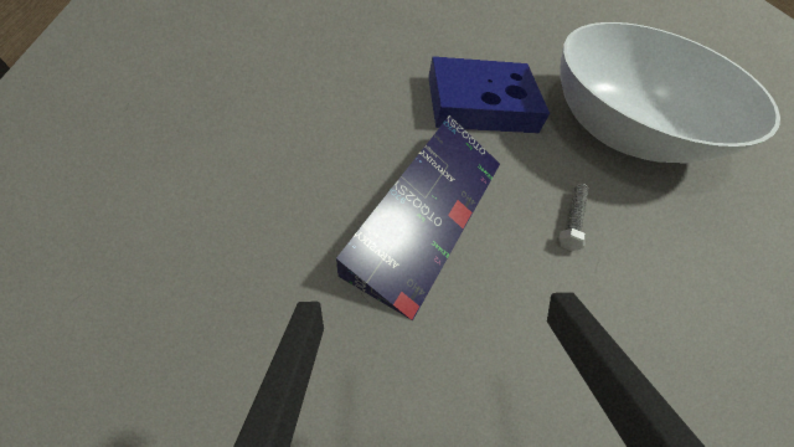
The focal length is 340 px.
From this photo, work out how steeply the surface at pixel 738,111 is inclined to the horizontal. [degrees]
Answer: Approx. 64°
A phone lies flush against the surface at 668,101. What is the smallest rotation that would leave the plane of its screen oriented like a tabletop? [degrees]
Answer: Approx. 37°
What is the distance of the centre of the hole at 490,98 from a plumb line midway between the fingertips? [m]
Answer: Approx. 0.237 meters
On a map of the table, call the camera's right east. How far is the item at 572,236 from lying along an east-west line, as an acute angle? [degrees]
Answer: Approx. 65°
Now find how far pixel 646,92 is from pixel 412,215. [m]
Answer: Approx. 0.308 meters
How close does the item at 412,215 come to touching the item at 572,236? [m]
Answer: Approx. 0.061 meters
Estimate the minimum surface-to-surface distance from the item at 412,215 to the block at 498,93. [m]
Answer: Approx. 0.013 meters
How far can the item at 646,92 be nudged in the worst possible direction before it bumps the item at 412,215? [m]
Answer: Approx. 0.079 meters
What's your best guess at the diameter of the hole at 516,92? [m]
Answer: Approx. 0.021 meters
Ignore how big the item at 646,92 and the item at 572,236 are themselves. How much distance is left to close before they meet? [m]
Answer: Approx. 0.046 meters
